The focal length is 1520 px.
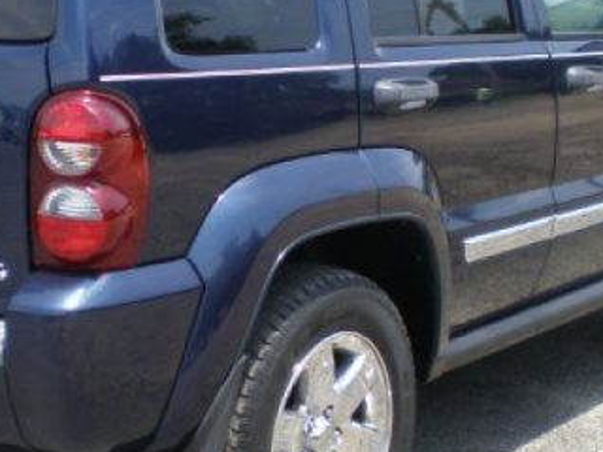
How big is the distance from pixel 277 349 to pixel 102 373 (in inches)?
21.5

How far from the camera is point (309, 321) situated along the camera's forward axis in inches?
146

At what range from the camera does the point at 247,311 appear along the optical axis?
11.5 ft

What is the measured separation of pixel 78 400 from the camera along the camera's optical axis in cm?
319

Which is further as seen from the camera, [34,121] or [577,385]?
[577,385]

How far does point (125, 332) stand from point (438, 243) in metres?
1.24

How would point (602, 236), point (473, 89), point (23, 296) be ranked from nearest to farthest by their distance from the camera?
point (23, 296) < point (473, 89) < point (602, 236)

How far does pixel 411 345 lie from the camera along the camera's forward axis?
4.37 meters

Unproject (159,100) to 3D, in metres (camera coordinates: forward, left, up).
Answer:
(3.31, 0.31, 0.27)

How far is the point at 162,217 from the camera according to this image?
331 centimetres

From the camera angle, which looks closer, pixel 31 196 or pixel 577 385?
pixel 31 196

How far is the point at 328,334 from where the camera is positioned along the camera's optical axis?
3.82 meters

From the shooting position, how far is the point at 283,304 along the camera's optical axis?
3675mm

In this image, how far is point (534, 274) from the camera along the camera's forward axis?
4847 mm

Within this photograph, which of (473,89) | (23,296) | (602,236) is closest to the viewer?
(23,296)

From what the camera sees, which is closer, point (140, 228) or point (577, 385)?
point (140, 228)

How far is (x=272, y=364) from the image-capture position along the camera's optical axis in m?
3.60

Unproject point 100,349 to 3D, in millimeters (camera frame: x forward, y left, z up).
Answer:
(3188, 422, -261)

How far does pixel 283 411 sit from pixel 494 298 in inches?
44.7

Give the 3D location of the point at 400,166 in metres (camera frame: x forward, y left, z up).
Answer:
(4.03, -0.26, 0.16)

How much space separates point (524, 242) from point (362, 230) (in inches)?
31.5

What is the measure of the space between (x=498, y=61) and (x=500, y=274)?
0.63 m

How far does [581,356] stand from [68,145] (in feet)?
11.5
